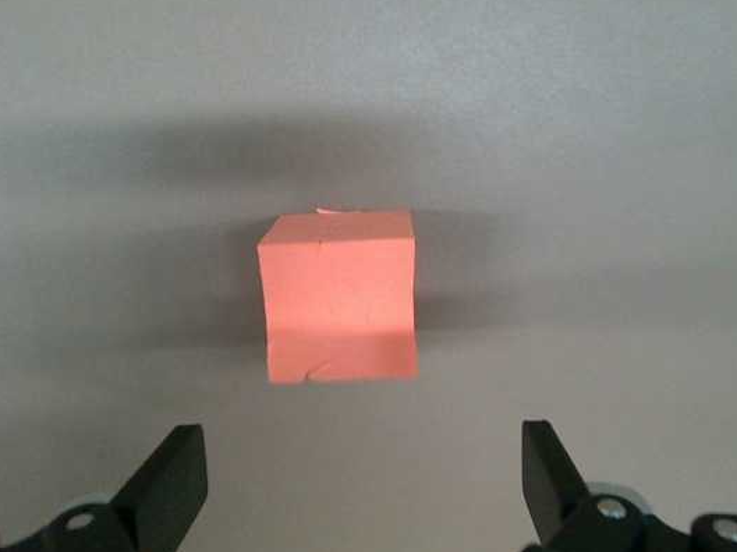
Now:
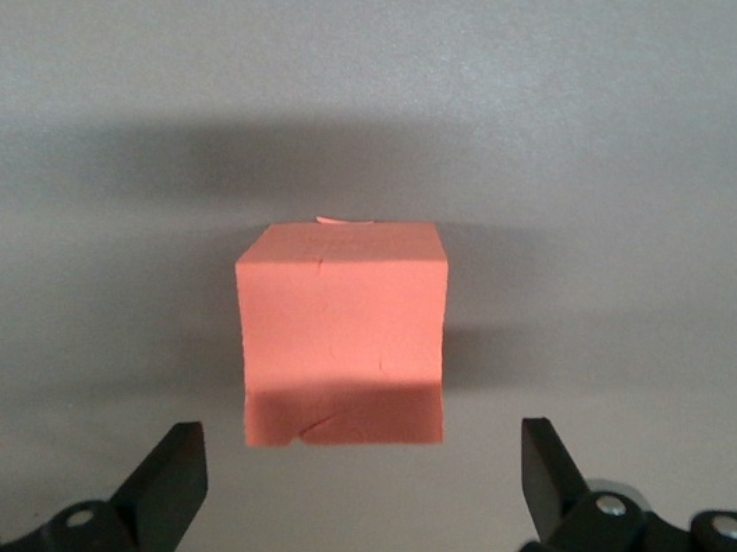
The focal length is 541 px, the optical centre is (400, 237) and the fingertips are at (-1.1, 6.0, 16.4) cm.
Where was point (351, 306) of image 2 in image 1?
[344, 275]
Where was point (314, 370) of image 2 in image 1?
[318, 323]
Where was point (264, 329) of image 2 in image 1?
[280, 294]
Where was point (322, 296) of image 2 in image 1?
[322, 268]
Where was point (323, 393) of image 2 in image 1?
[326, 341]
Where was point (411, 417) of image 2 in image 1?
[392, 358]
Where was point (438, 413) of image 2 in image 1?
[412, 354]
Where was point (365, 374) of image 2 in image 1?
[356, 325]
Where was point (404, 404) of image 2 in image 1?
[387, 348]
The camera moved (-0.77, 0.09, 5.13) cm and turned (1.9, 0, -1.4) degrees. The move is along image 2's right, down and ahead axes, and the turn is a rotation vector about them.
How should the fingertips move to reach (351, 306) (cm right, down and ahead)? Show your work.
In image 1: (344, 275)
Lens distortion: small
With the camera's turn undone = (344, 275) rotated by (-1.9, 0, 1.4) degrees = (343, 292)
Parallax in y = 292 - 306 = -14 px
Pixels from centre = 292 - 237 = 55 px
Depth = (focal length * move down - pixels from centre * move ahead) / parallax = (541 * 0.09 - 55 * 5.13) / (-14) = (48.69 - 282.15) / (-14) = -233.46 / (-14) = 16.7 cm
Right of the camera = (x - centre x) * depth / focal length = (351 - 400) * 16.7 / 541 = -1.5 cm
Down from the camera = (y - centre y) * depth / focal length = (306 - 237) * 16.7 / 541 = 2.1 cm
Offset = (right, down, depth) - fingertips = (-1.5, 2.1, 16.7) - (-1.1, 6.0, 16.4) = (-0.4, -3.9, 0.3) cm
Between the fingers? no
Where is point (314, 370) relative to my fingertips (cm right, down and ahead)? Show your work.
In image 1: (318, 323)
Lens distortion: small
With the camera's turn undone = (318, 323) rotated by (-1.9, 0, 1.4) degrees = (315, 339)
Parallax in y = 339 - 370 = -31 px
Pixels from centre = 339 - 237 = 102 px
Depth = (focal length * move down - pixels from centre * move ahead) / parallax = (541 * 0.09 - 102 * 5.13) / (-31) = (48.69 - 523.26) / (-31) = -474.57 / (-31) = 15.3 cm
Right of the camera = (x - centre x) * depth / focal length = (314 - 400) * 15.3 / 541 = -2.4 cm
Down from the camera = (y - centre y) * depth / focal length = (370 - 237) * 15.3 / 541 = 3.8 cm
Offset = (right, down, depth) - fingertips = (-2.4, 3.8, 15.3) - (-1.1, 6.0, 16.4) = (-1.3, -2.2, -1.1) cm
Between the fingers? no
